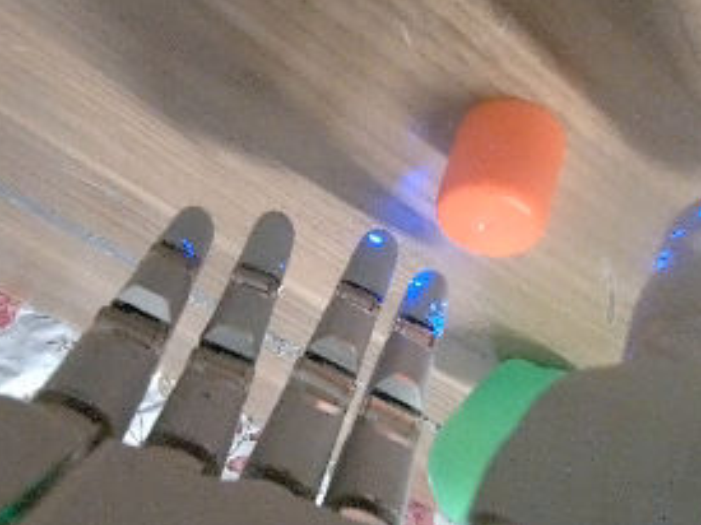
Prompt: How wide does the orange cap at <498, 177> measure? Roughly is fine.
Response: About 26 mm.

